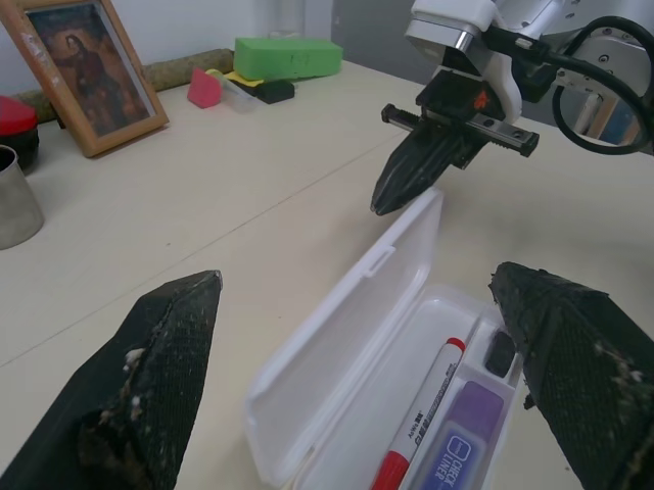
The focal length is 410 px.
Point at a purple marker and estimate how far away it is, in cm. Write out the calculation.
Pixel: (460, 448)
Edge pixels: (439, 432), (484, 454)
Apparent span = sqrt((484 - 439)^2 + (454 - 432)^2) = 50 px
Actual span: about 2.6 cm
Distance = focal length * actual span / apparent span = 410 * 2.6 / 50 = 21.3 cm
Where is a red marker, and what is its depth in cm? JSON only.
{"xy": [412, 431], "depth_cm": 22.8}
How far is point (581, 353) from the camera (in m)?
0.069
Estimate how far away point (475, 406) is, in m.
0.241
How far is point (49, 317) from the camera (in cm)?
29.6
